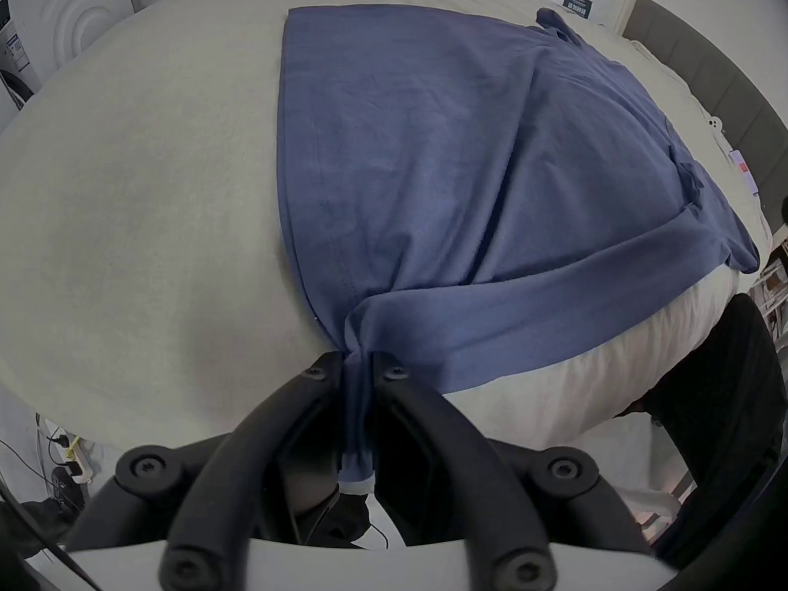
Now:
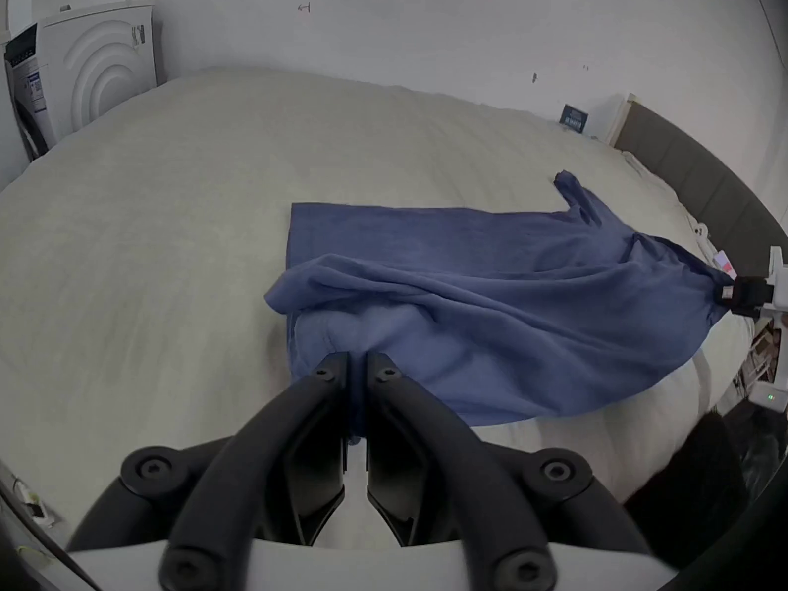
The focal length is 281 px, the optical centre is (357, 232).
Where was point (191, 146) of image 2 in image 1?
[177, 29]
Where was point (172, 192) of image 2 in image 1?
[159, 58]
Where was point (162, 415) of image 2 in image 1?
[135, 213]
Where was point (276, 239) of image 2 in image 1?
[261, 57]
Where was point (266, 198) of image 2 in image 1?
[251, 37]
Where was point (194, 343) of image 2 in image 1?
[176, 142]
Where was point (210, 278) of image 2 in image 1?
[195, 95]
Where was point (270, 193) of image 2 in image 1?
[255, 34]
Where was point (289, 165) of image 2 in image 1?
[274, 17]
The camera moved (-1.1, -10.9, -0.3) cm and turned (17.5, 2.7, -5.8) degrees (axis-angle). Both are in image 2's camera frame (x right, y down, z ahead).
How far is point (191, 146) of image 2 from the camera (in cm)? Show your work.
Same point in image 1: (177, 29)
Lens distortion: too large to triangulate
Depth by eye ≈ 38.5 cm
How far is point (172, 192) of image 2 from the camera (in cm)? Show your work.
Same point in image 1: (159, 58)
Lens distortion: too large to triangulate
Depth by eye ≈ 29.9 cm
